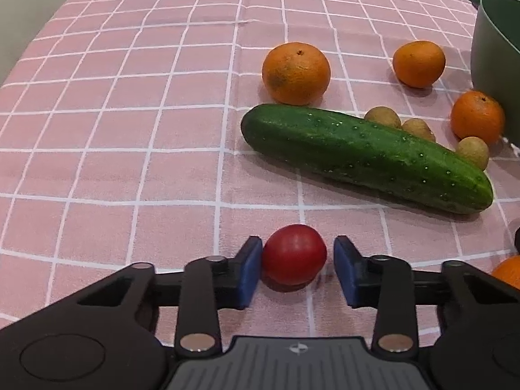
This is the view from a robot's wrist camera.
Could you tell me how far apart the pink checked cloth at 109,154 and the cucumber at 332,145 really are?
5.6 inches
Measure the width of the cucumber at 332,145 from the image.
1.4 inches
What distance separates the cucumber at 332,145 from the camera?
7.0 inches
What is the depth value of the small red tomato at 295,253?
5.9 inches
